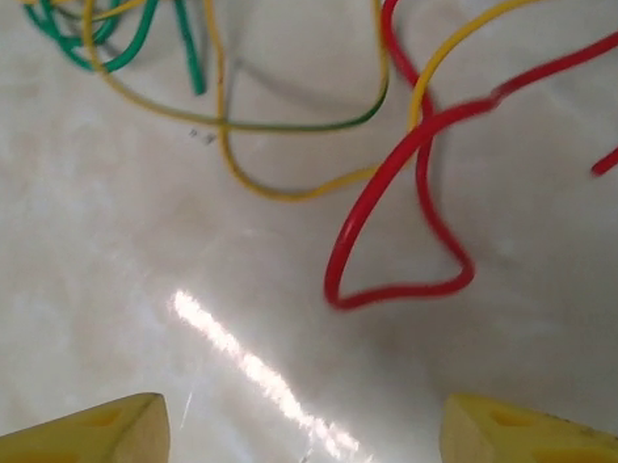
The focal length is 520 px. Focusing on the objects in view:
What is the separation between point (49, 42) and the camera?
16.2cm

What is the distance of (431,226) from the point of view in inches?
5.16

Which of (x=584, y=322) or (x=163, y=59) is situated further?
(x=163, y=59)

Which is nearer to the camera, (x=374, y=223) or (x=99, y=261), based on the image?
(x=374, y=223)

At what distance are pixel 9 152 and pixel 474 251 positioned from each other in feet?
0.482

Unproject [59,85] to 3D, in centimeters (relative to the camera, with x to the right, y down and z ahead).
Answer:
(-7.9, -4.6, 16.1)

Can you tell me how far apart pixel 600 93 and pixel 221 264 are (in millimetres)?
105

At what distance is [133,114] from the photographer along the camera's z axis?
154 mm

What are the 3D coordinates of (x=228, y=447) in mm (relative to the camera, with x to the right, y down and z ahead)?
(-23, 61, 146)

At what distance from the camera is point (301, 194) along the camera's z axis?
0.460ft

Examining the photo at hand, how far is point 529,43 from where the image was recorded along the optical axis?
0.125 meters

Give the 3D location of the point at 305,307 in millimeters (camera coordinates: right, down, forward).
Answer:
(-1, 21, 140)

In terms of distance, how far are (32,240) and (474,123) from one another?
138 mm

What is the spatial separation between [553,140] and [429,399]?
71 millimetres

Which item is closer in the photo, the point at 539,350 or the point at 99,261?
the point at 539,350

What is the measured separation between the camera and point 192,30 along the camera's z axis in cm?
14.9

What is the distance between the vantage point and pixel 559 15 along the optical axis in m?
0.123

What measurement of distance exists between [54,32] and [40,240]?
64 millimetres

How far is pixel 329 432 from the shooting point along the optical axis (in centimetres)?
13.8

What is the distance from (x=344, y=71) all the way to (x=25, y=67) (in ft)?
0.346

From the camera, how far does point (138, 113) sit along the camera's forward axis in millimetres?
153
